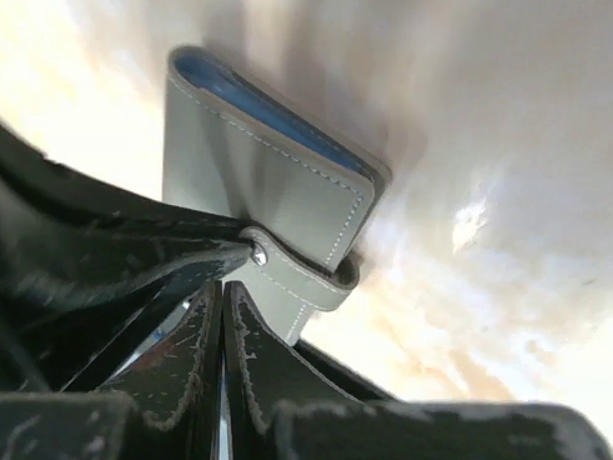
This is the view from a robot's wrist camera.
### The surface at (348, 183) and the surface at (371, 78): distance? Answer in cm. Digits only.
2.9

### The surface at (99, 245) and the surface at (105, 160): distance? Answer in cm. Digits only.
15.0

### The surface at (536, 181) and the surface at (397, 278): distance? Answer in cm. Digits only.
6.3

